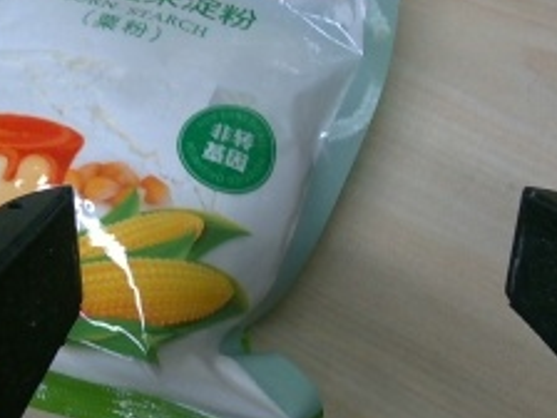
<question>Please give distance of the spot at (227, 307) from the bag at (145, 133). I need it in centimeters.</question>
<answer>4.6 cm</answer>
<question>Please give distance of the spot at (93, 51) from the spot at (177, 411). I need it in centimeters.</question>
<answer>9.5 cm</answer>
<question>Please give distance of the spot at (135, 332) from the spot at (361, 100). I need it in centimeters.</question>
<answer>8.7 cm</answer>
